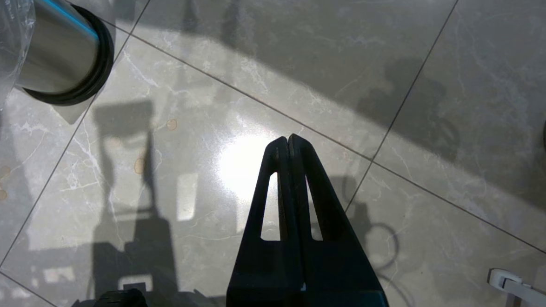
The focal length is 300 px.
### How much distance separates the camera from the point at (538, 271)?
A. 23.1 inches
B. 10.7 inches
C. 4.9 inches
A

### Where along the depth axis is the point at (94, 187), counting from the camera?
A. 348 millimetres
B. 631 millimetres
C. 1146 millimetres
B

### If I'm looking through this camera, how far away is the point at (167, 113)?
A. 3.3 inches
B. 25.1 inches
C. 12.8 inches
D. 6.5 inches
B

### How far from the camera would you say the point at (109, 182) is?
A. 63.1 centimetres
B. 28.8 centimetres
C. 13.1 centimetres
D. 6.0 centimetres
A

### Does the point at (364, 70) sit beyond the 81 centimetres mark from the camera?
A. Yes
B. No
B

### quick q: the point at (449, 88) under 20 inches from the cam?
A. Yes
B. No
B

